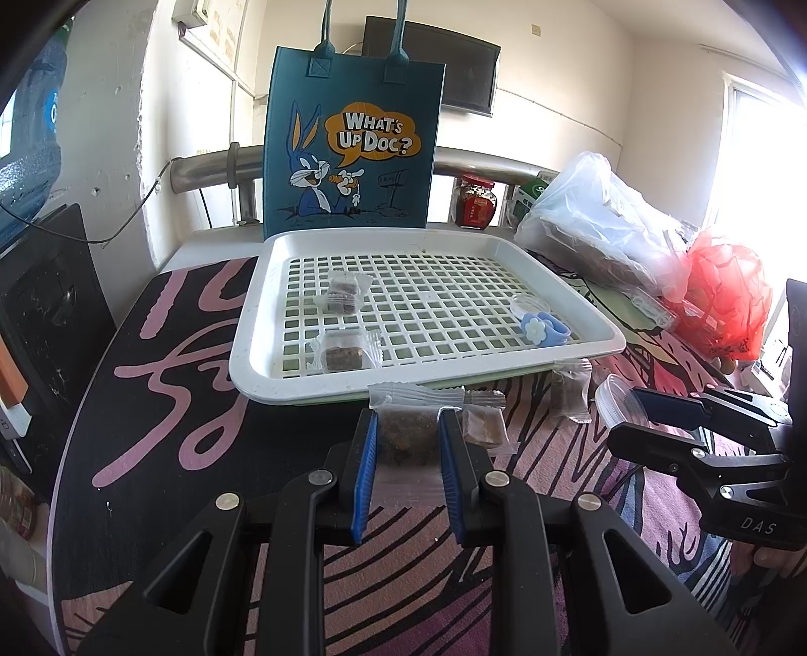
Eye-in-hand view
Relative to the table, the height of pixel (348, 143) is 13.4 centimetres.
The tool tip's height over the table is 4.5 centimetres.
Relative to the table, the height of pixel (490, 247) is 1.9 centimetres.
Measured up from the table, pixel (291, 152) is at 12.2 centimetres.
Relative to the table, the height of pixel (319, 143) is 13.4 centimetres.
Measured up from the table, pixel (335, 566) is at 0.0 centimetres.
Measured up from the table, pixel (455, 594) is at 0.0 centimetres.
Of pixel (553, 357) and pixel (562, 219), pixel (553, 357) is lower.
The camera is 15.2 centimetres above the table.
